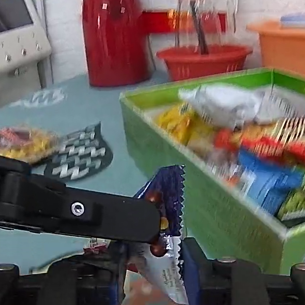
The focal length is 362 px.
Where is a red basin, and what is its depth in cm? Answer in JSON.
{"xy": [201, 61], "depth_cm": 60.0}
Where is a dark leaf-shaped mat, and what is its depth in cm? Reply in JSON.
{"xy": [80, 153], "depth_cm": 42.8}
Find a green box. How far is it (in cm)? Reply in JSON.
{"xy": [240, 223], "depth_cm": 18.7}
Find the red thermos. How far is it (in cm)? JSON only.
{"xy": [117, 25], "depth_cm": 68.5}
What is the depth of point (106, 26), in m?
0.686
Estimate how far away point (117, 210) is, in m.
0.132
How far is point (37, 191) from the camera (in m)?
0.099
